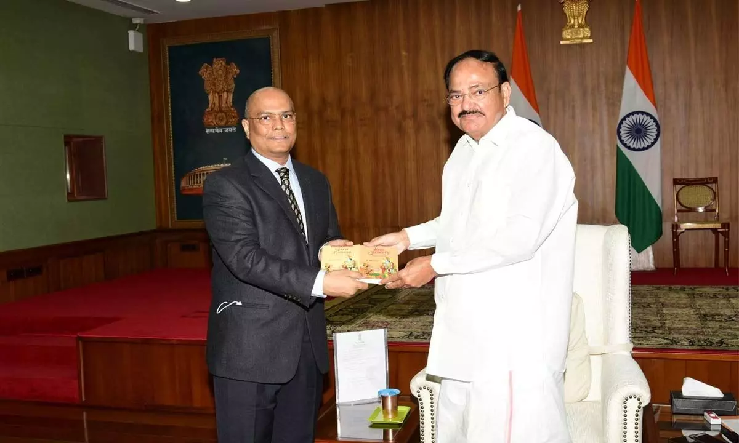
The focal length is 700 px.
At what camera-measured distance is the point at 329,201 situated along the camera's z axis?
2.63 metres

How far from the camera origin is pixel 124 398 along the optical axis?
4277mm

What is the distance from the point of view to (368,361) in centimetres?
289

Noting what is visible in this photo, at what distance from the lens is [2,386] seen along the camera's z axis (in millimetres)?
4484

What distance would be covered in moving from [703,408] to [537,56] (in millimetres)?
5204

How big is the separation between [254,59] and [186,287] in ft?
9.57

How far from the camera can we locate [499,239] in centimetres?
192

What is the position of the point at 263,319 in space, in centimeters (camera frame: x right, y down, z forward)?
(-34, 32, 228)

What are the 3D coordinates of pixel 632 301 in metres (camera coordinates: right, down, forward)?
(1.99, 0.60, 5.33)

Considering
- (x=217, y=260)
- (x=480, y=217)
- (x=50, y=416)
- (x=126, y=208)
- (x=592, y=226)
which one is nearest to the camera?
(x=480, y=217)

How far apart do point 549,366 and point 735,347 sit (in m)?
2.28

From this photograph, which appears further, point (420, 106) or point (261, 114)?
point (420, 106)

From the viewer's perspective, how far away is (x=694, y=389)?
2.80 meters

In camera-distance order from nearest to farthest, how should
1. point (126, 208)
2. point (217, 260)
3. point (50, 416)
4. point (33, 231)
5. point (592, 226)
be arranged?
point (217, 260)
point (592, 226)
point (50, 416)
point (33, 231)
point (126, 208)

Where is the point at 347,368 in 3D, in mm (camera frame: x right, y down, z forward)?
(-91, 596, 2855)

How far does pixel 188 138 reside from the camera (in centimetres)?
852

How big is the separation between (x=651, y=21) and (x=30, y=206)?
635cm

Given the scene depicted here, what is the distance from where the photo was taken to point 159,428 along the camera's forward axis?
155 inches

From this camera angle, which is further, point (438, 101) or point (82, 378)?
point (438, 101)

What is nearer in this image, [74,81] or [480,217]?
[480,217]

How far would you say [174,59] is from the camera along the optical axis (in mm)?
8516

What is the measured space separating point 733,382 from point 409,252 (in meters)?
4.50

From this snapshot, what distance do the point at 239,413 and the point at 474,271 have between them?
91 centimetres
